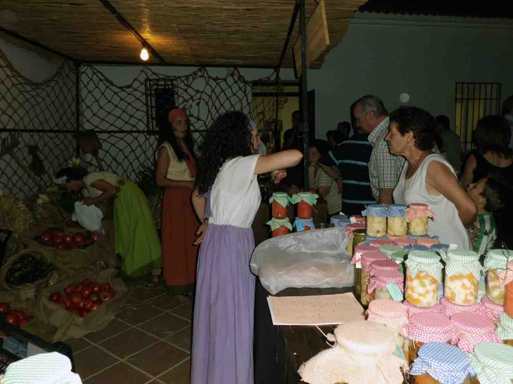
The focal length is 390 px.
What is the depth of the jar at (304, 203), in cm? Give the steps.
Endpoints: (305, 191), (305, 219)
Actual size ≈ 14.9 cm
Size in pixels = 219 - 191 = 28 px
Depth = focal length * actual size / size in pixels = 390 * 14.9 / 28 = 207.5 cm
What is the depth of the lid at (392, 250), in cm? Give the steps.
Endpoints: (379, 251), (404, 251)
Actual size ≈ 8.7 cm
Size in pixels = 404 - 379 = 25 px
Depth = focal length * actual size / size in pixels = 390 * 8.7 / 25 = 135.7 cm
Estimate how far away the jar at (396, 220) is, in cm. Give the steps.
Endpoints: (397, 204), (397, 236)
Actual size ≈ 14.1 cm
Size in pixels = 236 - 204 = 32 px
Depth = focal length * actual size / size in pixels = 390 * 14.1 / 32 = 171.8 cm
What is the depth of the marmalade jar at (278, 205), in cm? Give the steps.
Endpoints: (279, 192), (279, 219)
Actual size ≈ 14.1 cm
Size in pixels = 219 - 192 = 27 px
Depth = focal length * actual size / size in pixels = 390 * 14.1 / 27 = 203.7 cm
